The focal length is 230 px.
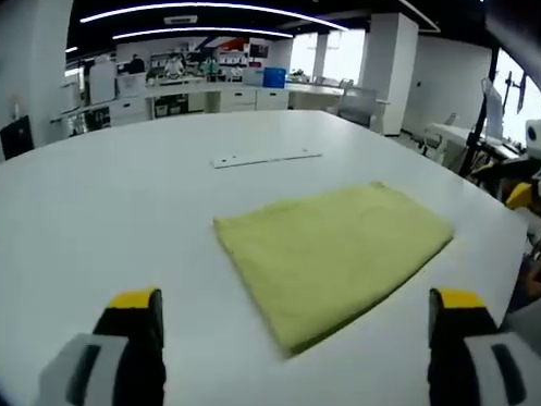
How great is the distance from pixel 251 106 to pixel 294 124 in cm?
171.4

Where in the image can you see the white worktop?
[76, 212]

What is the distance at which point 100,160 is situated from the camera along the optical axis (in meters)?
0.54

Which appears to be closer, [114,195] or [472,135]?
[114,195]

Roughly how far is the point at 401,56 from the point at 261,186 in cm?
449.7

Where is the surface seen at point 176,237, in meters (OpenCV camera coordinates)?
(-0.136, 0.050, 0.312)

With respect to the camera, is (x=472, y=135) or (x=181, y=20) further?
(x=181, y=20)

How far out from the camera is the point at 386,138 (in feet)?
2.78

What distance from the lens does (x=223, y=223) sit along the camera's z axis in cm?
34.0

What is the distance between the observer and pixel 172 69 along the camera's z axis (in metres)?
4.77

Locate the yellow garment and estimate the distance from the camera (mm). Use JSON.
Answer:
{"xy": [330, 255], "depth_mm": 294}

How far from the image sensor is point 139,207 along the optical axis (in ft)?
1.20

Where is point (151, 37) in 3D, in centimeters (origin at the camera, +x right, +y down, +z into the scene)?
(-340.6, -443.4, 444.9)

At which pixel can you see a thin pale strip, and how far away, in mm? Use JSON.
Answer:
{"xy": [266, 158], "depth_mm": 567}

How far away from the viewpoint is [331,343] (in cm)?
18.9

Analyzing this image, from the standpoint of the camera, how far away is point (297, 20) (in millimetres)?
4839

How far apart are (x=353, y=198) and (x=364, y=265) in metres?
0.17

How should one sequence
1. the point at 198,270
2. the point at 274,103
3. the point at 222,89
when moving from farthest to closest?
the point at 274,103 → the point at 222,89 → the point at 198,270

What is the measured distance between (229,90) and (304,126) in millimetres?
1714

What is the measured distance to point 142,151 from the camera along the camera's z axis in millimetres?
586
